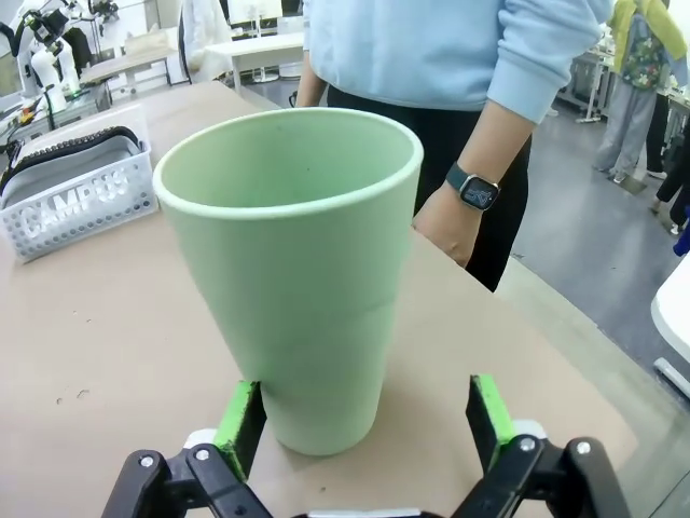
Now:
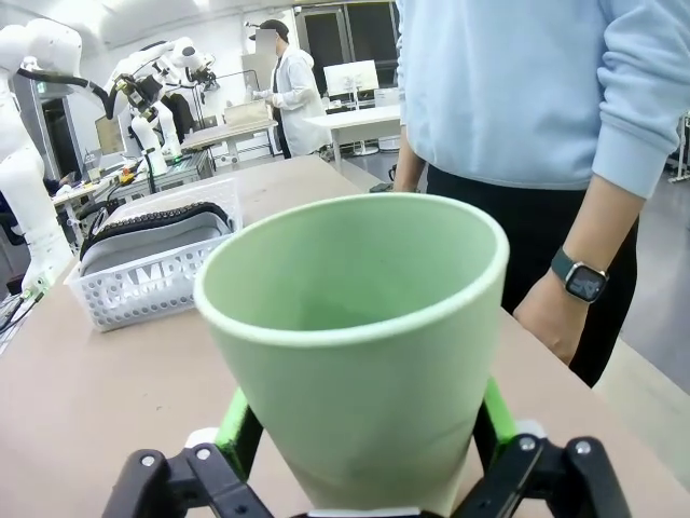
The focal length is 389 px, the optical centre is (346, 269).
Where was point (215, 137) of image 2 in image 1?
[113, 69]
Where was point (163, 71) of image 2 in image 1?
[70, 4]
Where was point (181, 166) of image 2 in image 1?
[80, 101]
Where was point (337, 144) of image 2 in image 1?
[238, 70]
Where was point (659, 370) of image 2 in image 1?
[557, 291]
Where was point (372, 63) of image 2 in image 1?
out of view
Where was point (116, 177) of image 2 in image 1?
[15, 118]
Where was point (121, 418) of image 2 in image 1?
[55, 337]
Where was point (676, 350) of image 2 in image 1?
[574, 274]
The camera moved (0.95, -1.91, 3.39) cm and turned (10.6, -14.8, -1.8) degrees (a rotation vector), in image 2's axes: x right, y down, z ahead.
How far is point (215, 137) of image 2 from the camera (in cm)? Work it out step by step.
Same point in image 1: (113, 69)
Lens distortion: too large to triangulate
Depth ≈ 212.8 cm
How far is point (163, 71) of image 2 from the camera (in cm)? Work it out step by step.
Same point in image 1: (70, 4)
Lens distortion: too large to triangulate
Depth ≈ 90.6 cm
